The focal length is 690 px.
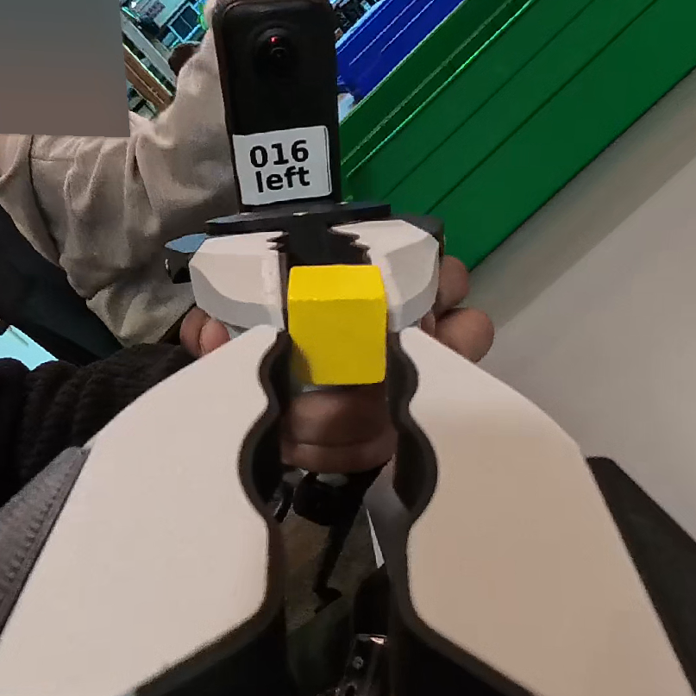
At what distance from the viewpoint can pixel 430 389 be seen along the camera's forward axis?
11.0 cm

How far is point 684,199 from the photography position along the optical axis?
1.121 feet

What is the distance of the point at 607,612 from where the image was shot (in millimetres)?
73

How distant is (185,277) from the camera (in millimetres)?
230
